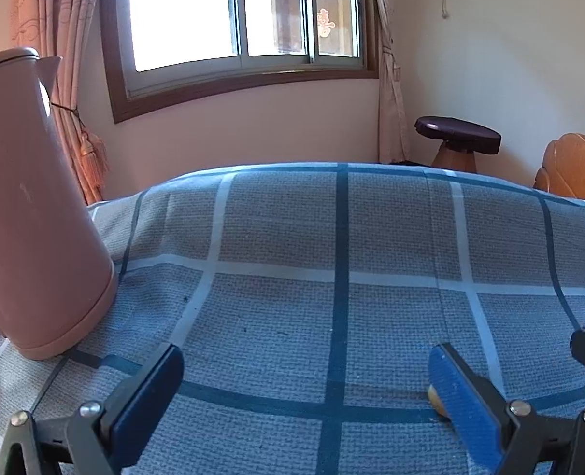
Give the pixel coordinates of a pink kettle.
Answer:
(19, 221)

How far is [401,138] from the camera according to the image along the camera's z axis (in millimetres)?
2148

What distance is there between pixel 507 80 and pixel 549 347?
92.28 inches

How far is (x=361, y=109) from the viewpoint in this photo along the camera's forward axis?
1.88 metres

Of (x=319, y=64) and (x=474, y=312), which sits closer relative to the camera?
(x=474, y=312)

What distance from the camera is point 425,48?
71.26 inches

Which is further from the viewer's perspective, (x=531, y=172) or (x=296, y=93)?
(x=531, y=172)

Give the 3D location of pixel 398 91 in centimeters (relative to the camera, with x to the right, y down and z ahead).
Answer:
(78.5, -112.3, 194.2)

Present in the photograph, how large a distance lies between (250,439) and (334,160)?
1.81 metres

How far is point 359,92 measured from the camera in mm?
1805

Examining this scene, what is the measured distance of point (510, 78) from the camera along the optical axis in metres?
1.51

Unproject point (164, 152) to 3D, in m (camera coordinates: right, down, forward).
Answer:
(-0.460, -0.310, 0.962)

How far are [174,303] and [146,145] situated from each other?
0.89m

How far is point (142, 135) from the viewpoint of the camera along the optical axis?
0.87 meters

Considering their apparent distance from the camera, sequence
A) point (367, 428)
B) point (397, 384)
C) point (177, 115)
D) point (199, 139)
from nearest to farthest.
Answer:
1. point (367, 428)
2. point (397, 384)
3. point (177, 115)
4. point (199, 139)

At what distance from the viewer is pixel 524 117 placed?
61.85 inches

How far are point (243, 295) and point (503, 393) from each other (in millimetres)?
193

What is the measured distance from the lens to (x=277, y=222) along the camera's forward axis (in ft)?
0.79
